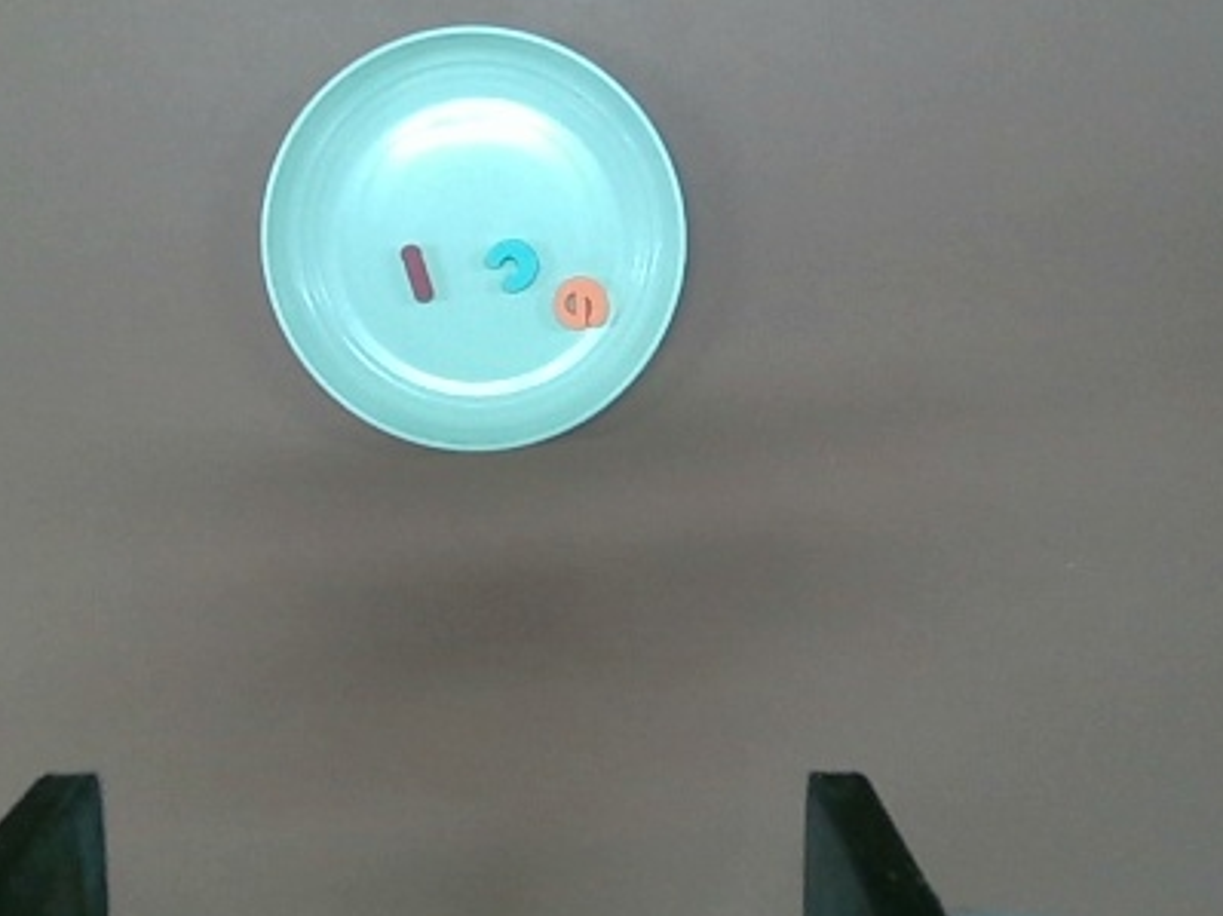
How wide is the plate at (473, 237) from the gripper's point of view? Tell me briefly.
roughly 19.7 cm
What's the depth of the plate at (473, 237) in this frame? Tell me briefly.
Somewhere near 56.9 cm.
